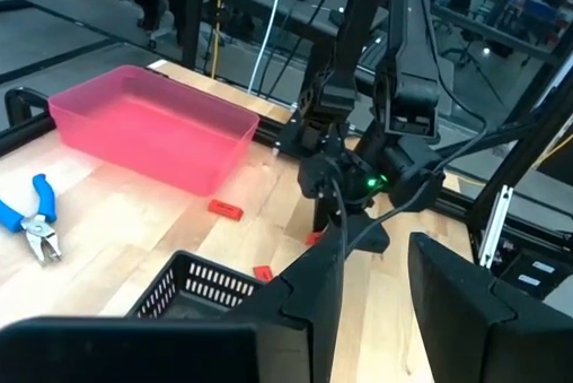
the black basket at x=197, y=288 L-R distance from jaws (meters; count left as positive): 0.176
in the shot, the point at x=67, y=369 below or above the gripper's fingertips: below
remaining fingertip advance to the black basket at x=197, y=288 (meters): 0.257
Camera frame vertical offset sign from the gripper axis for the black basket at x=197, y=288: down
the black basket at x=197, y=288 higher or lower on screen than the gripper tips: lower
